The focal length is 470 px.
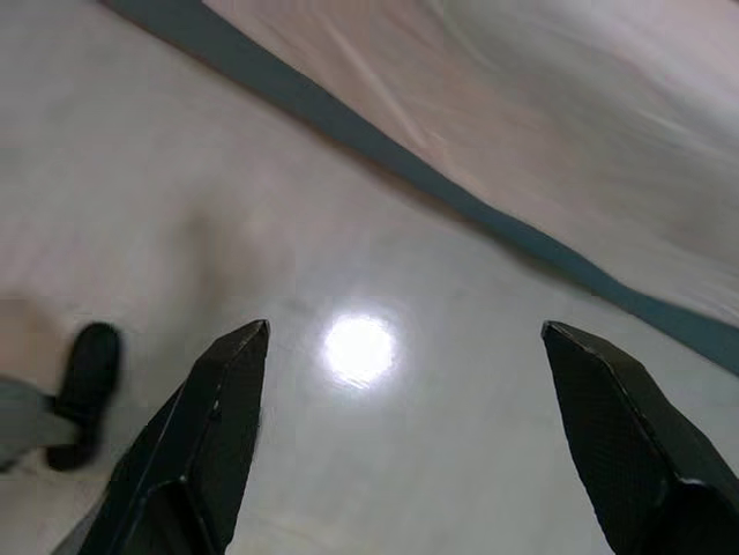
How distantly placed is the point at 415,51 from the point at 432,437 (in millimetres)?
516

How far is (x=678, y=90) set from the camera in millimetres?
330

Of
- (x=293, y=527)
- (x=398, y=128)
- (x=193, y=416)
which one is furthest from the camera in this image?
(x=293, y=527)

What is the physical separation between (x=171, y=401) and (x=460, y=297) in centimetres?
67.2

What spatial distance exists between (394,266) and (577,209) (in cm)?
29.7

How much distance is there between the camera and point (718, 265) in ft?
1.492

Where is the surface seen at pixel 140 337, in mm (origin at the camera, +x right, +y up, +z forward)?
(-309, -87, 627)

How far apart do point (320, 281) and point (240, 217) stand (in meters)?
0.148

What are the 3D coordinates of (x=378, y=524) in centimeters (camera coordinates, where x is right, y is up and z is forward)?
(1.1, -35.1, 65.0)

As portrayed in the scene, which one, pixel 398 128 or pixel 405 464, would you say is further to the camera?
pixel 405 464

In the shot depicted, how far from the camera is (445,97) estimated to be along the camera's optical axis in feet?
1.417

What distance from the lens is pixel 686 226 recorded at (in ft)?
1.416

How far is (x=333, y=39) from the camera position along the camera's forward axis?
42.4 cm

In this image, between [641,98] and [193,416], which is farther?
[641,98]

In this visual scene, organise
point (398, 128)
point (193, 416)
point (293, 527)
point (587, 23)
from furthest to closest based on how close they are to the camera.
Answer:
1. point (293, 527)
2. point (398, 128)
3. point (587, 23)
4. point (193, 416)

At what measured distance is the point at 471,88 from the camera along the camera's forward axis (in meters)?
0.408

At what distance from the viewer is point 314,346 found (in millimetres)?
672

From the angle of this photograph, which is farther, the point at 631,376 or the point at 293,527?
the point at 293,527

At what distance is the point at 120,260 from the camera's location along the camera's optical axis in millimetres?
642

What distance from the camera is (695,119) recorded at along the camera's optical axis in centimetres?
34.1

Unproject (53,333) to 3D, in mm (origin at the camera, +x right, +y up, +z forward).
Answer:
(-414, -81, 610)

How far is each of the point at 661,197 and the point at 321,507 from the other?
55.8cm

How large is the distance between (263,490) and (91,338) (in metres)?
0.305
